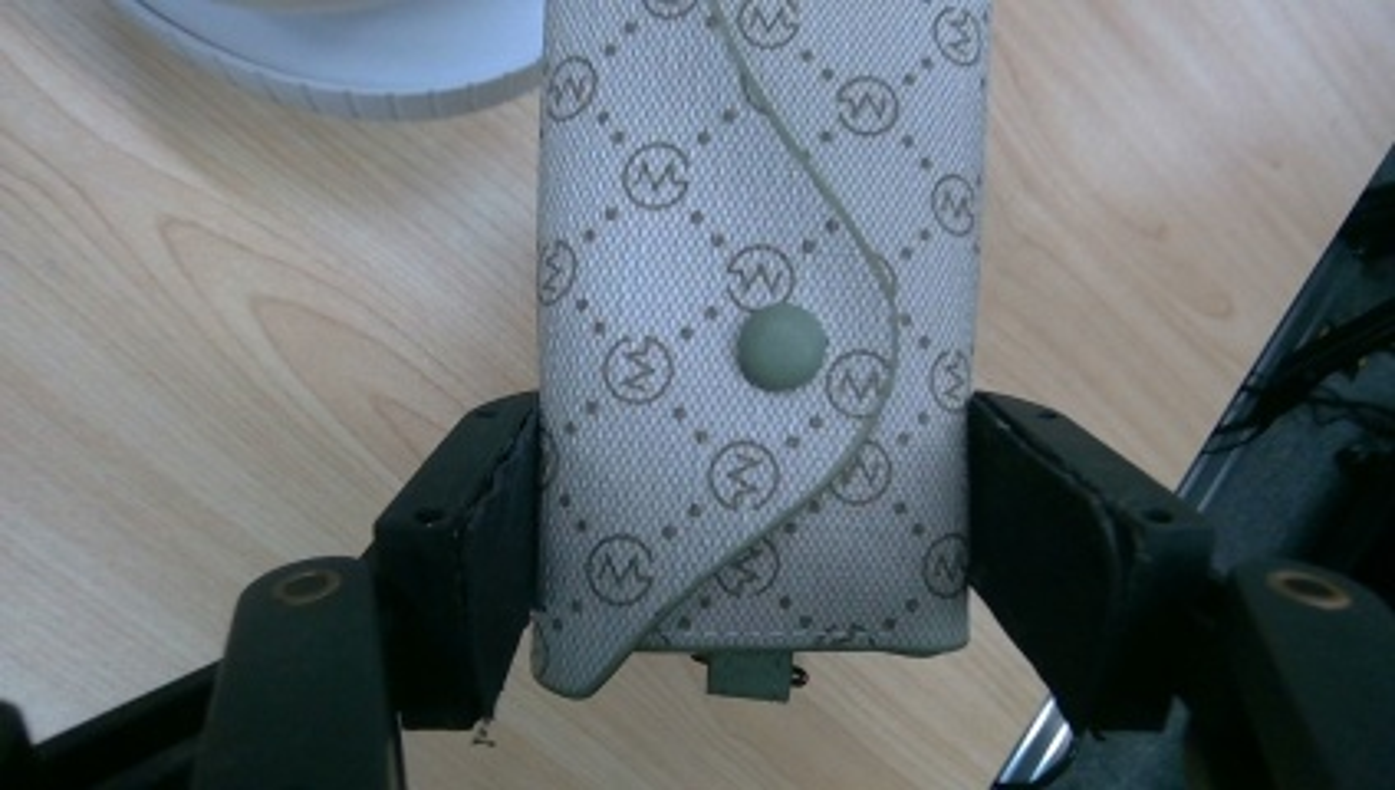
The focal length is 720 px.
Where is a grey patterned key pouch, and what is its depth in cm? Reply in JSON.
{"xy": [761, 123], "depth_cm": 8.6}
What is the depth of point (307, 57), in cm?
17.8
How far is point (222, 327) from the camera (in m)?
0.181
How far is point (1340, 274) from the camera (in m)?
1.029
